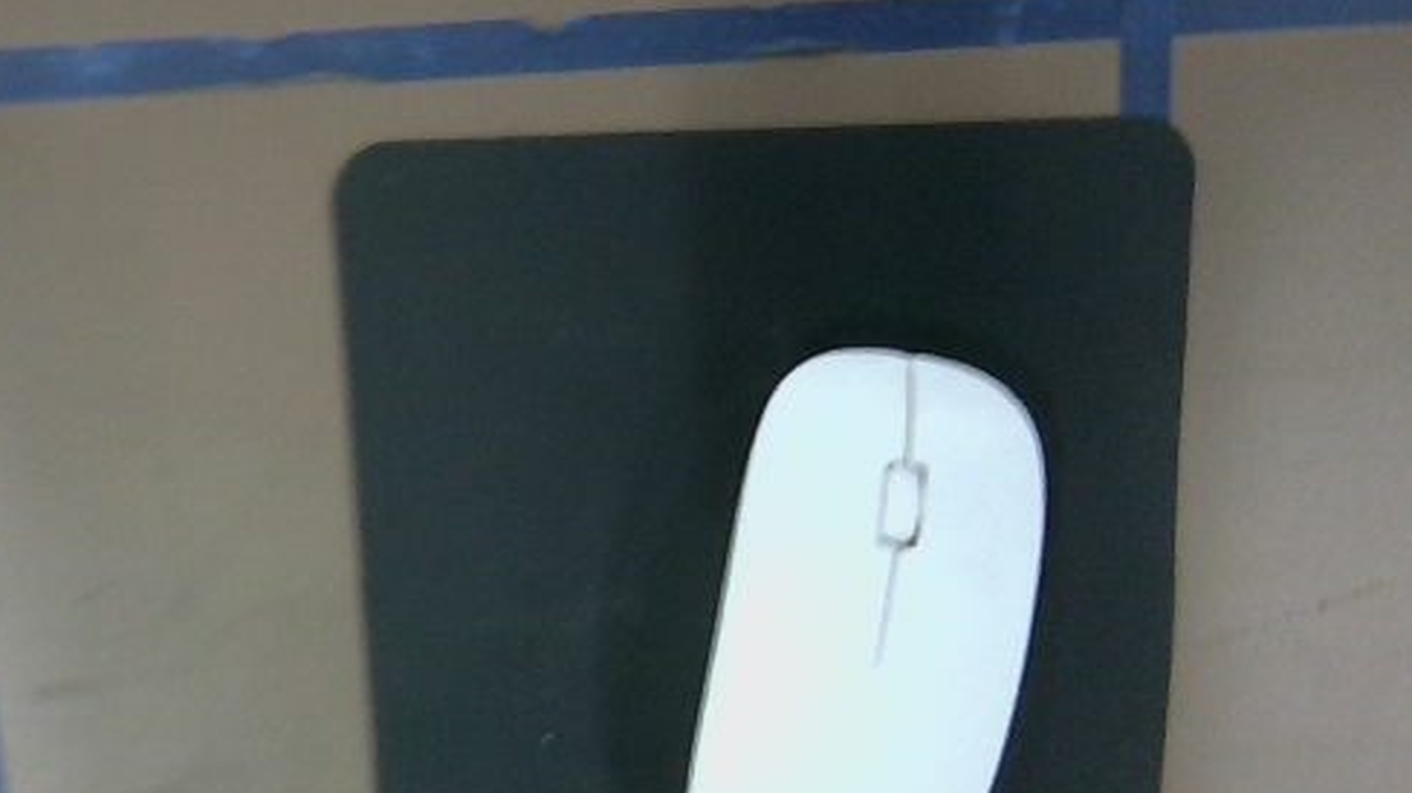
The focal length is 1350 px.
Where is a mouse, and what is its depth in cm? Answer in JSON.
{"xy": [886, 539], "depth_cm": 24.8}
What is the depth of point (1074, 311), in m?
0.262
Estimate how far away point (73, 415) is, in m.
0.259
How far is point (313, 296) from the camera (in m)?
0.256
